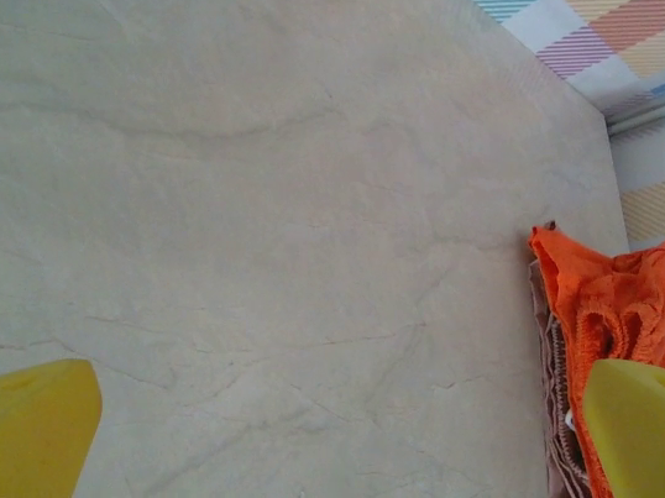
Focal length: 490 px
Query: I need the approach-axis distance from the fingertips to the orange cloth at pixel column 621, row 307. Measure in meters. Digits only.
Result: 0.284
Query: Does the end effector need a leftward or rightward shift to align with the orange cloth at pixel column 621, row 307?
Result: right
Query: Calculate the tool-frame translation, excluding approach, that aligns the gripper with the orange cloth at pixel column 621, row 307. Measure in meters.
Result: 0.258 right / 0.205 down
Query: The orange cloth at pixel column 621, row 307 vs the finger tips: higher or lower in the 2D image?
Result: higher
